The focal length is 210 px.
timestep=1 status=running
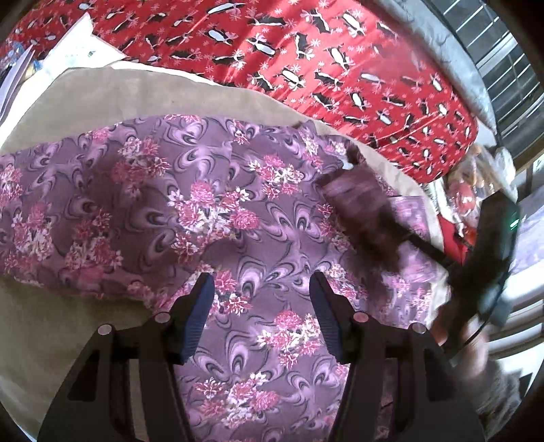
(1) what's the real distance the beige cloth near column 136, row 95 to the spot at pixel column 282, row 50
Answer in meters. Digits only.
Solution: 0.256
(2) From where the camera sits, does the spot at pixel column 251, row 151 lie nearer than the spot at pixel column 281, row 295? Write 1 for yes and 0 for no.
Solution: 0
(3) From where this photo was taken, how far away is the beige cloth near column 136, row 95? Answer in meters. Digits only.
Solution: 0.189
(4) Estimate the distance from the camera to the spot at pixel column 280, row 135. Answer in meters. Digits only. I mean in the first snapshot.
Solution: 0.242
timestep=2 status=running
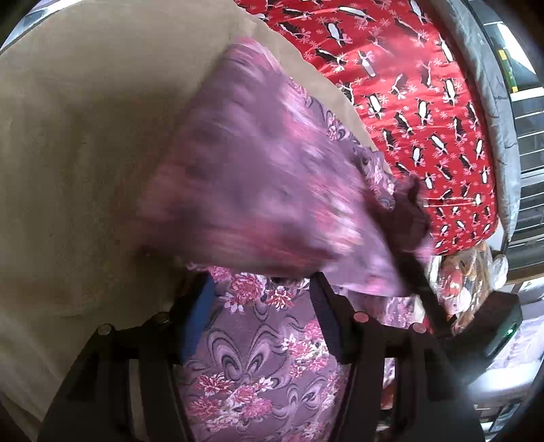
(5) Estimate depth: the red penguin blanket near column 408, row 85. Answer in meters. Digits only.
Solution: 0.245
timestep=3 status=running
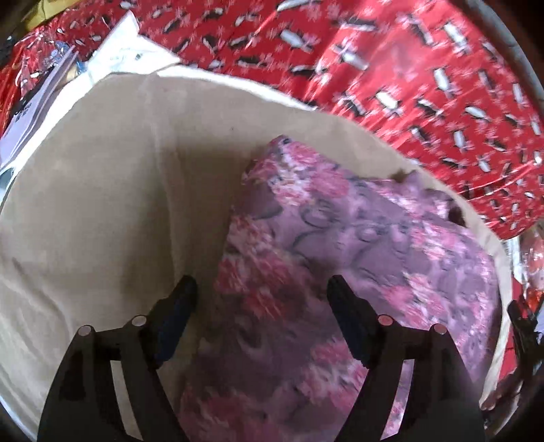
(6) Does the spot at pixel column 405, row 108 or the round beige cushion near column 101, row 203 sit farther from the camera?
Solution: spot at pixel column 405, row 108
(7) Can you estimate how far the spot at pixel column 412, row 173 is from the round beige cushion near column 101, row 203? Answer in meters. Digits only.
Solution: 0.293
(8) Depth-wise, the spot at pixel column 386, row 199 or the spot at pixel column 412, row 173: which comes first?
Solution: spot at pixel column 386, row 199
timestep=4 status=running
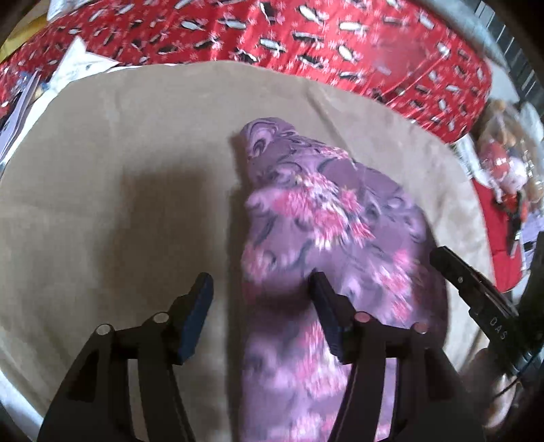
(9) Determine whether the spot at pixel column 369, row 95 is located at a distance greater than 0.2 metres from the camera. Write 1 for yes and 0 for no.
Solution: 1
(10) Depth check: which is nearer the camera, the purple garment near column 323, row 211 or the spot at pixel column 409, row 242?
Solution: purple garment near column 323, row 211
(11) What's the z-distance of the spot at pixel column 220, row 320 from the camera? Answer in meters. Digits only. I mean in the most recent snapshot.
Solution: 0.130
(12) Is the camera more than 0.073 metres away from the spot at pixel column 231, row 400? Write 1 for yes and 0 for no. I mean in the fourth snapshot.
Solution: 1
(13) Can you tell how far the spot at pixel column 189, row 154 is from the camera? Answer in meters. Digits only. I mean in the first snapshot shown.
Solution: 0.188
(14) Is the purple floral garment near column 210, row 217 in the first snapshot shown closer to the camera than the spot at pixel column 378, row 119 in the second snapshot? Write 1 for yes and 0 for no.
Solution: 1
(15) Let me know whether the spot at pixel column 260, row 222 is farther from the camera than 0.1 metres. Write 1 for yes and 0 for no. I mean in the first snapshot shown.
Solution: 1
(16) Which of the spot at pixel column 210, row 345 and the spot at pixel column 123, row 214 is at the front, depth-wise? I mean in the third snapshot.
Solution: spot at pixel column 210, row 345
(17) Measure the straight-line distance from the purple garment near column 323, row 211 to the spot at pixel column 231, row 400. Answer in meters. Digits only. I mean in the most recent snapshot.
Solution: 0.152
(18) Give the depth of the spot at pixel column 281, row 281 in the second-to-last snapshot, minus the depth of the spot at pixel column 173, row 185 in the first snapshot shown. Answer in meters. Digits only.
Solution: -0.057
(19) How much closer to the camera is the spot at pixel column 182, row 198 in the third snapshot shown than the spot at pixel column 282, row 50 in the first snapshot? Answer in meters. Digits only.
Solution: 0.140
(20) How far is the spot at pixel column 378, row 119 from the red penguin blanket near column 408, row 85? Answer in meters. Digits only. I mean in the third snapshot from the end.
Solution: 0.104
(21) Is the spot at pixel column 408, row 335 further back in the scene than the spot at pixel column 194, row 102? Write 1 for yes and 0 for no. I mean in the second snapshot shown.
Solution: 0
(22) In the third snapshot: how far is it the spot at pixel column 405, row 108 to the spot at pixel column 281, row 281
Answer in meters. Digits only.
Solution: 0.312
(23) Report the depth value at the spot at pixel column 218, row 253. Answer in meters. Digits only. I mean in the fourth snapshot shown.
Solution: 0.147
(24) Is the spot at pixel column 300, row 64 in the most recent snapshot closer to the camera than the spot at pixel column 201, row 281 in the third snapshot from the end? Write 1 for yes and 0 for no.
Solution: 0
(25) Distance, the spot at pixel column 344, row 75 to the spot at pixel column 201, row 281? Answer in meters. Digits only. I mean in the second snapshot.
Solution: 0.402
